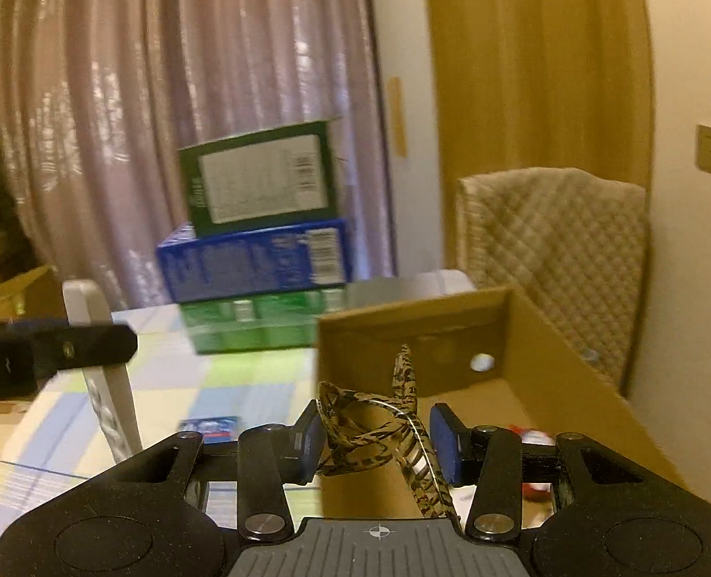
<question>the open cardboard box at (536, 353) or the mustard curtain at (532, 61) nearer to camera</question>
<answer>open cardboard box</answer>
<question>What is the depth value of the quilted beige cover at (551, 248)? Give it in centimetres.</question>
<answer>66.2</answer>
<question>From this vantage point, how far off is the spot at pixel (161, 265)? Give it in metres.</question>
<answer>0.513</answer>
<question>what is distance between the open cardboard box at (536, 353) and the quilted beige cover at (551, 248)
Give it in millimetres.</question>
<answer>386</answer>
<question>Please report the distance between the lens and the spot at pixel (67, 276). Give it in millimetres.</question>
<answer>1564</answer>
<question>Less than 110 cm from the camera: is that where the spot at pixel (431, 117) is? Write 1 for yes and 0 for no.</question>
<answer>1</answer>
